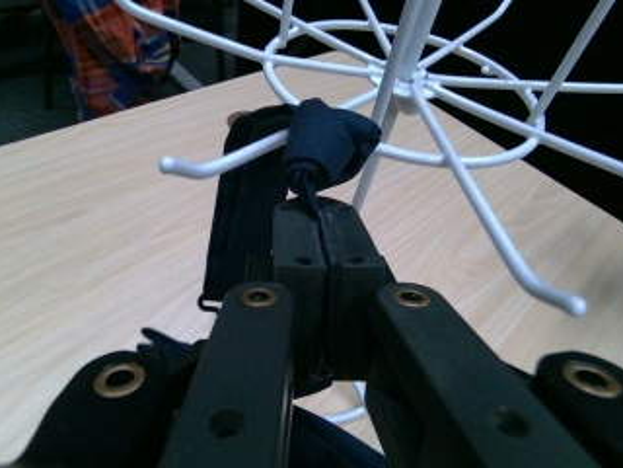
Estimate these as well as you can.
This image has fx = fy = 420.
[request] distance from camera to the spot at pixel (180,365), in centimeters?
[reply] Around 7.0 cm.
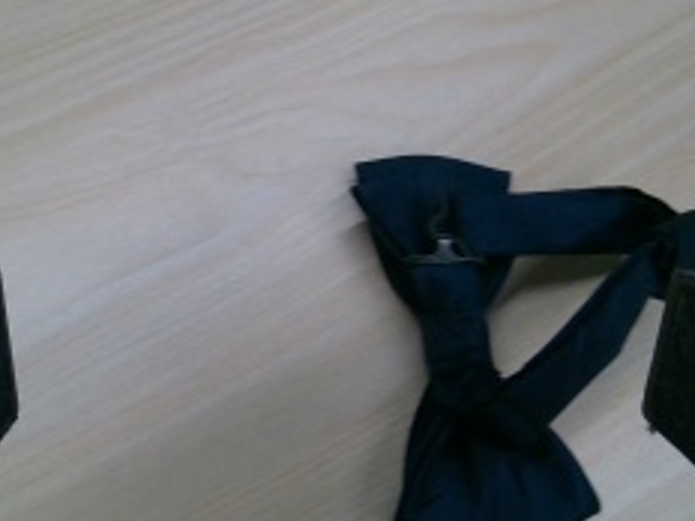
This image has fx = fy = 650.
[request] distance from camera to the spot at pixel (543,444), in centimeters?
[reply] Around 17.9 cm.
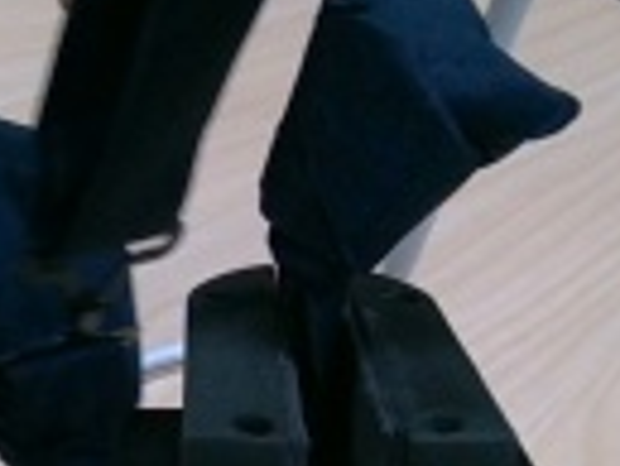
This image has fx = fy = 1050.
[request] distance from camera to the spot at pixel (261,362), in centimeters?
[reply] Around 9.6 cm.
